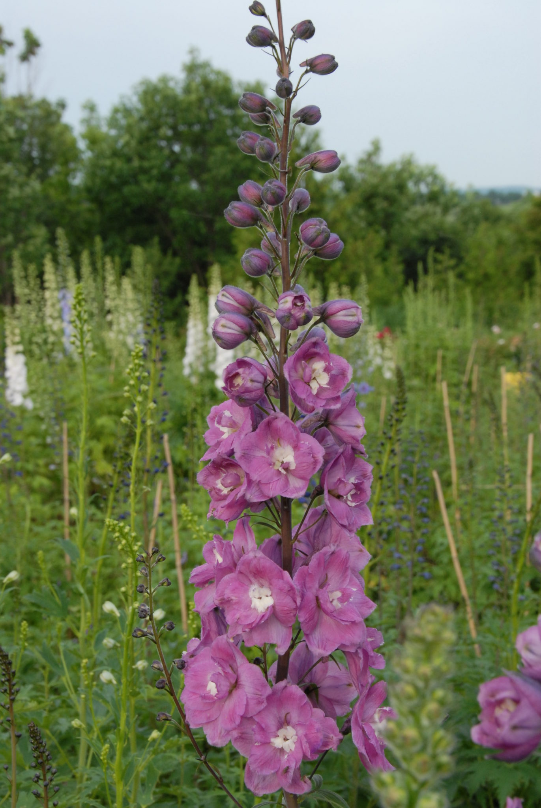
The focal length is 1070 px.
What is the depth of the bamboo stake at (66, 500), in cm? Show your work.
Edge pixels: (64, 420), (67, 579)
Physical span ≈ 25.6 cm
Span in pixels = √((67 - 64)² + (579 - 420)²) = 159 px
Depth = focal length × physical span / span in pixels = 1070 × 25.6 / 159 = 172.3 cm
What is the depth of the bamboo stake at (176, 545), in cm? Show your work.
Edge pixels: (166, 433), (186, 634)
Physical span ≈ 27.0 cm
Span in pixels = √((186 - 166)² + (634 - 433)²) = 202 px
Depth = focal length × physical span / span in pixels = 1070 × 27.0 / 202 = 143.0 cm
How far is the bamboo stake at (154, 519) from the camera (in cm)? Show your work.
Edge pixels: (160, 478), (150, 551)
Physical span ≈ 9.6 cm
Span in pixels = √((160 - 150)² + (551 - 478)²) = 74 px
Depth = focal length × physical span / span in pixels = 1070 × 9.6 / 74 = 138.8 cm
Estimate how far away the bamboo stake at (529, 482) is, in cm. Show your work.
Edge pixels: (530, 433), (528, 521)
Physical span ≈ 13.1 cm
Span in pixels = √((530 - 528)² + (521 - 433)²) = 88 px
Depth = focal length × physical span / span in pixels = 1070 × 13.1 / 88 = 159.3 cm
